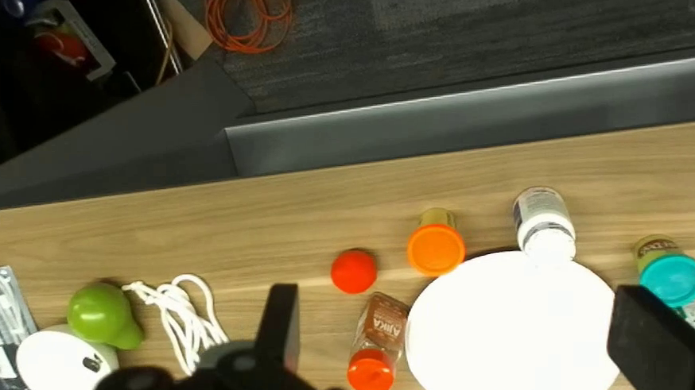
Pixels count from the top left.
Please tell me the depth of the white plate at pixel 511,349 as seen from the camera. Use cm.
61.3 cm.
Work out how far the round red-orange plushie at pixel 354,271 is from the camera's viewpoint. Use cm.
56.2 cm.
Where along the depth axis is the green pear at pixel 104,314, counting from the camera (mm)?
638 mm.
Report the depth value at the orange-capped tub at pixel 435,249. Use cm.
52.5 cm.
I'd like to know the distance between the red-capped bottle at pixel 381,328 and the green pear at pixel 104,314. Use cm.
31.1 cm.
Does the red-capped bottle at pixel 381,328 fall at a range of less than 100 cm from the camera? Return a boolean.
True
